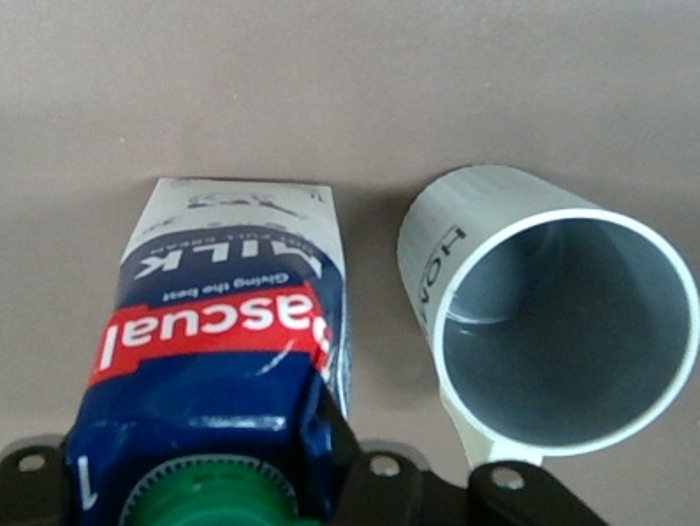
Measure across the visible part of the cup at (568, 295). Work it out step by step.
Real size ≈ 7.7 cm
Edges: (427, 343), (682, 257)
Size in pixels = √((682 - 427)² + (343 - 257)²) = 269 px
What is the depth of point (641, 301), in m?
0.225
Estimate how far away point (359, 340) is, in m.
0.312
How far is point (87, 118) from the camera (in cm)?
29.8
